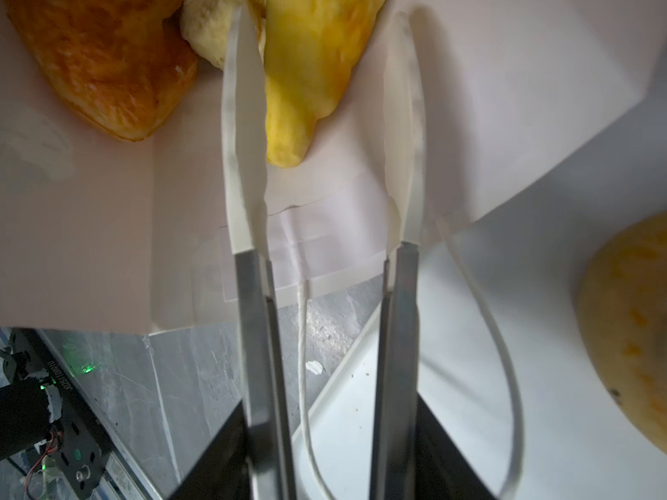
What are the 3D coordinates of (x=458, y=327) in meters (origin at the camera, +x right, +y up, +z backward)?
(0.067, -0.039, -0.159)

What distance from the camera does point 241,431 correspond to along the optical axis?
0.226ft

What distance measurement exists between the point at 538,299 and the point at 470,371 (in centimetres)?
4.9

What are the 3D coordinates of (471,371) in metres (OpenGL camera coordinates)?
(0.073, -0.060, -0.158)

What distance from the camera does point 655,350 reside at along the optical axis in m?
0.106

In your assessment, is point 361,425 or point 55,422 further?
point 55,422

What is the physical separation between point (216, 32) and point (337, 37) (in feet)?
0.182

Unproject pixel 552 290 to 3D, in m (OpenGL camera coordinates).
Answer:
(0.105, -0.018, -0.142)

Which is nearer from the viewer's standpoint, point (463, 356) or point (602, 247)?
point (602, 247)

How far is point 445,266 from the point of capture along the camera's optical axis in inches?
6.26

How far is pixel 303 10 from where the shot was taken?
112 mm

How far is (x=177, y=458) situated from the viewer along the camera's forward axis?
258 mm

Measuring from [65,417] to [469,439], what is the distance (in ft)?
1.275

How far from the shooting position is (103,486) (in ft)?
0.990

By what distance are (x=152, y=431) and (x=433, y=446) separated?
0.302 m

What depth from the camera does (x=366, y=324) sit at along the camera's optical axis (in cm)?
17.2

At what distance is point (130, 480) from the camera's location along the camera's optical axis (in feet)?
0.933

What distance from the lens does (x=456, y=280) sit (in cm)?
15.8

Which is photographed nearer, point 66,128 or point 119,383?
point 66,128

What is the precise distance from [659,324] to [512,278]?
0.051m

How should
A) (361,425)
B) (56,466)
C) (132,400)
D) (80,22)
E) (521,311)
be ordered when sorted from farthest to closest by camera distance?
(56,466), (132,400), (361,425), (521,311), (80,22)

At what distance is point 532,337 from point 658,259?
58 millimetres

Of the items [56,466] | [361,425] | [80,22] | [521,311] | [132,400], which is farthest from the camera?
[56,466]
